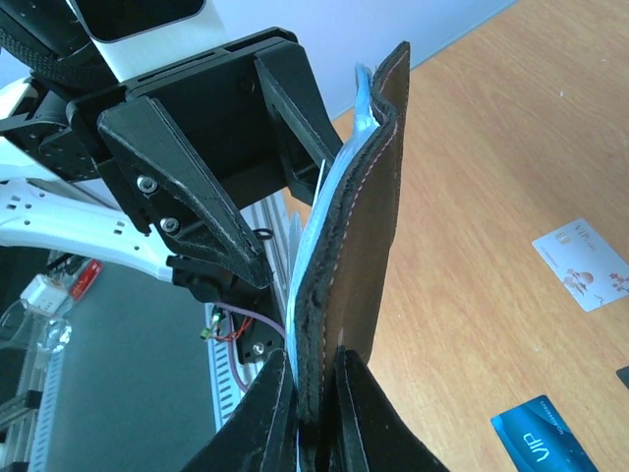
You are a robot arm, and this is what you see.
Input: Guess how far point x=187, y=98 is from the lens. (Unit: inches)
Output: 5.8 inches.
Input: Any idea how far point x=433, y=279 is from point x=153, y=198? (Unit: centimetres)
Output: 35.7 centimetres.
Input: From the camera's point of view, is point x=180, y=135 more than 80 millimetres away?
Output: Yep.
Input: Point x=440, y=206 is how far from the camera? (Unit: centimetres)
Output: 47.9 centimetres.
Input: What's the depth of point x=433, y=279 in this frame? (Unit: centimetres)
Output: 43.9 centimetres.
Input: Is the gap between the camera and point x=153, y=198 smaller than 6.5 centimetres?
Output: Nope.
